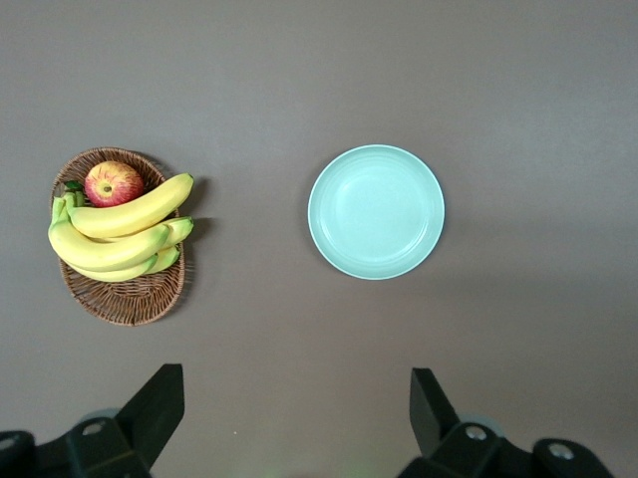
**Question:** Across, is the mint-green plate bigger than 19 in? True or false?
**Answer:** False

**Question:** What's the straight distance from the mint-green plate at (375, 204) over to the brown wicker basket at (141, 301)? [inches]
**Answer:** Around 16.1 in

